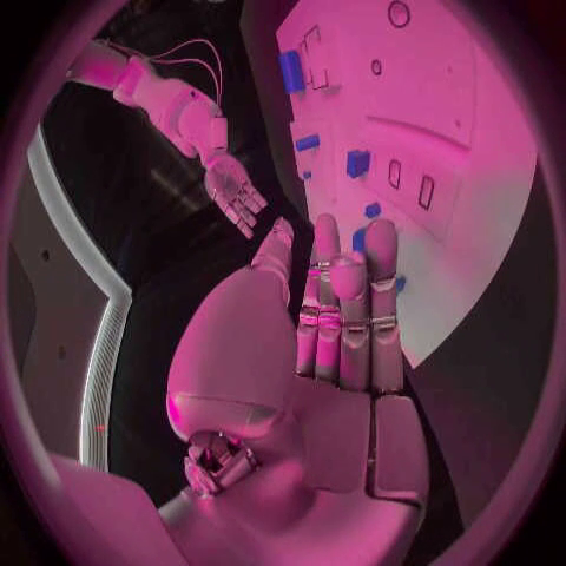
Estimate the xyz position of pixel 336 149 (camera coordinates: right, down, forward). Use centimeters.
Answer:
(7.2, -15.3, 19.1)

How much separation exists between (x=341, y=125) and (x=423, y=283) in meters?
0.182

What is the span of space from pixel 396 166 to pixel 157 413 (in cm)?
107.3

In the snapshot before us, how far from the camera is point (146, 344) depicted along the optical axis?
0.804m

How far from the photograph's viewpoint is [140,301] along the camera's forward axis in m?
1.077

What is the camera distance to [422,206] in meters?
0.104

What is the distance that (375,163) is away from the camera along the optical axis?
5.46 inches

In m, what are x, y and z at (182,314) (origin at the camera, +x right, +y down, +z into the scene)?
(-0.624, 0.143, 0.848)

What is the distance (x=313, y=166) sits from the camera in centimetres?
27.4

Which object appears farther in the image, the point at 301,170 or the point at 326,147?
the point at 301,170

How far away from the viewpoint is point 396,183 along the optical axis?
0.403 feet

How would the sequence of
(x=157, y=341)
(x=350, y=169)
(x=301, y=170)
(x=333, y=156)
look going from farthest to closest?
(x=157, y=341)
(x=301, y=170)
(x=333, y=156)
(x=350, y=169)

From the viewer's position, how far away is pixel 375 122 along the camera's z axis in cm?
11.5

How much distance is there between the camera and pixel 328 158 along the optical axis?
0.718 feet

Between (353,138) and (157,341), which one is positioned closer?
(353,138)

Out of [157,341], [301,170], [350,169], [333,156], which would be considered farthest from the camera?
[157,341]

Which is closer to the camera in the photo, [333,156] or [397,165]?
[397,165]

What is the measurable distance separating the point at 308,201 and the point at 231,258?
0.721 m

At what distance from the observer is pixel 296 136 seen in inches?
11.20

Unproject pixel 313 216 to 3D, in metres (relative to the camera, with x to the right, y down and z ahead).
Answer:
(0.067, -0.135, 0.381)

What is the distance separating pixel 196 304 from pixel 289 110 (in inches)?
34.67

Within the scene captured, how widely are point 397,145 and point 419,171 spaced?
2.8 cm

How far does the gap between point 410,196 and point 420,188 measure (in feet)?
0.043
